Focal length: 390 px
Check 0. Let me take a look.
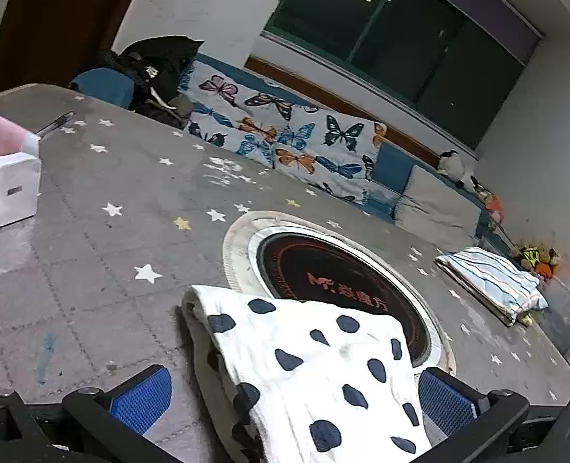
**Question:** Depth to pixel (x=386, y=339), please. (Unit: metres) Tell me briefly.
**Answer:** The depth is 0.31 metres.

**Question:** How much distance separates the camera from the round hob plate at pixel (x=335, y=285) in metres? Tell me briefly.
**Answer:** It's about 0.46 metres away.

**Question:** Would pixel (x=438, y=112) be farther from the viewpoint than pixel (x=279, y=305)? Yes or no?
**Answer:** Yes

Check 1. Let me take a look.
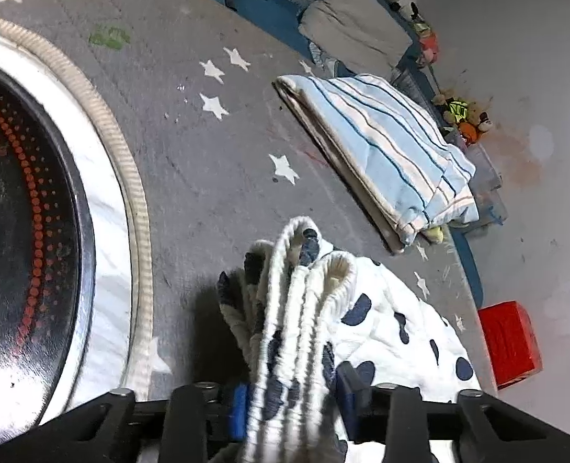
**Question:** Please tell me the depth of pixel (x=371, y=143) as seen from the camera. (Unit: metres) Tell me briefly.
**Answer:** It's 0.36 metres away.

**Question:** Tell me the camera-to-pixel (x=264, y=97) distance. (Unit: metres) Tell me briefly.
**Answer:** I'd estimate 0.33 metres.

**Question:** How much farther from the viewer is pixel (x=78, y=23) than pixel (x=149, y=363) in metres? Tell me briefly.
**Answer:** It's 0.06 metres deeper.

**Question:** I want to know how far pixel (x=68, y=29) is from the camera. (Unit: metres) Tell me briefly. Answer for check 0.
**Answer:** I'd estimate 1.85 metres.

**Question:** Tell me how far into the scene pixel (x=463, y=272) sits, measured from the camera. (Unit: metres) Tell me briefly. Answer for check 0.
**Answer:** Approximately 0.70 metres.

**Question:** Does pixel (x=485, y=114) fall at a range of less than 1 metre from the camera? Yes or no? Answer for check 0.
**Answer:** No

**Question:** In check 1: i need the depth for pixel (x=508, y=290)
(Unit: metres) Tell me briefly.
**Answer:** It's roughly 1.53 metres from the lens.

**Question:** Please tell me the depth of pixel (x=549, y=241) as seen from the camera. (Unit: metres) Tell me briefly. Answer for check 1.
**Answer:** Around 1.44 metres.

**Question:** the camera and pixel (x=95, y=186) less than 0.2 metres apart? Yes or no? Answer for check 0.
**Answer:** No

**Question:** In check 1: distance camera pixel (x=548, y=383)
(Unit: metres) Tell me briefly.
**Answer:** That's 1.27 metres.

